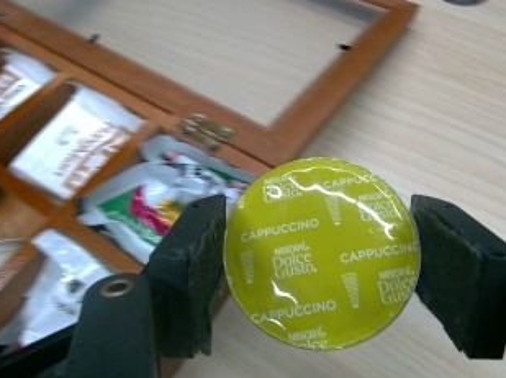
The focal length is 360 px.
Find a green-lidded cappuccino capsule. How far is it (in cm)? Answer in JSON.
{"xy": [321, 249], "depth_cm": 8.7}
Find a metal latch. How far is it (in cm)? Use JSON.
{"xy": [205, 131], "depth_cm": 16.7}
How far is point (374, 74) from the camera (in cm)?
25.2
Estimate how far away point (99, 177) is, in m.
0.157
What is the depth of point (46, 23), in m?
0.214
